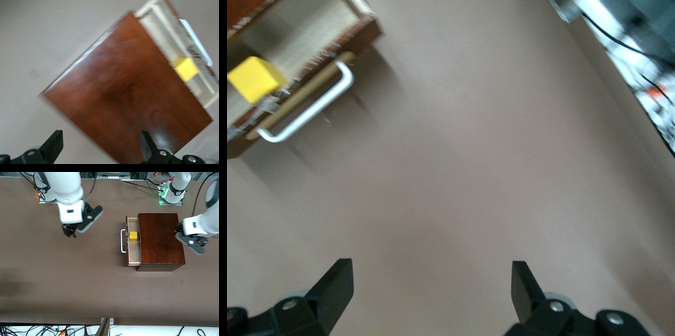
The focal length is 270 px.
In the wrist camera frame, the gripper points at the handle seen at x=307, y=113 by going up.
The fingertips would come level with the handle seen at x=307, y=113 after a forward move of 27.1 cm.
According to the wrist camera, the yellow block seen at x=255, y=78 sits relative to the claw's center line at 16.2 cm up.
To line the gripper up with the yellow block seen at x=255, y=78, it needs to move 26.8 cm to the left.
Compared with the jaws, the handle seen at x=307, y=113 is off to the left.
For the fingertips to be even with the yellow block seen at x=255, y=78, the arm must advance 24.1 cm.
